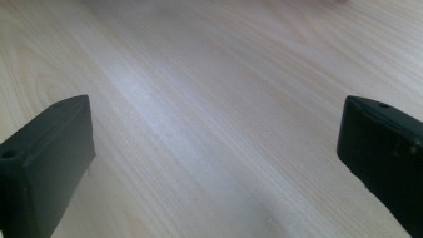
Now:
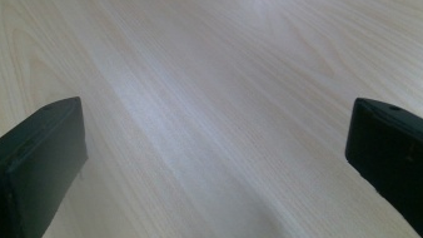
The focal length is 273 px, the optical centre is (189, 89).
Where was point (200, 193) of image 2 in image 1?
[186, 152]
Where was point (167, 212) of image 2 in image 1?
[156, 171]
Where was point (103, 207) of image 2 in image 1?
[96, 171]
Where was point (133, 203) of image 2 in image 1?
[124, 166]
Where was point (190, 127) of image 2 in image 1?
[174, 95]
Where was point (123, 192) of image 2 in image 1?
[114, 157]
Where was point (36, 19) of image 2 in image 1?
[19, 8]
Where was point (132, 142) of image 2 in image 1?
[119, 113]
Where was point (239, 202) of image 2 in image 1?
[222, 157]
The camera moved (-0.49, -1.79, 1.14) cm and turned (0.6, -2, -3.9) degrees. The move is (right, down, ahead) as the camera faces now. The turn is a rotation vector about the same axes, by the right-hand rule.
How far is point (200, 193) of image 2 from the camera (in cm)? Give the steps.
Match in image 1: (186, 152)
Lens distortion: small
Without the rotation = (186, 152) rotated by (-0.6, 2, 3.9) degrees = (191, 155)
Disparity in y = 155 - 193 = -38 px
Pixels from centre = 155 - 89 = 66 px
Depth = (focal length * move down - pixels from centre * move ahead) / disparity = (273 * (-1.79) - 66 * 1.14) / (-38) = (-488.67 - 75.24) / (-38) = -563.91 / (-38) = 14.8 cm
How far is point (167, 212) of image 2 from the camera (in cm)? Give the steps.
Match in image 1: (156, 171)
Lens distortion: small
Without the rotation = (156, 171) rotated by (-0.6, 2, 3.9) degrees = (160, 172)
Disparity in y = 172 - 212 = -40 px
Pixels from centre = 172 - 89 = 83 px
Depth = (focal length * move down - pixels from centre * move ahead) / disparity = (273 * (-1.79) - 83 * 1.14) / (-40) = (-488.67 - 94.62) / (-40) = -583.29 / (-40) = 14.6 cm
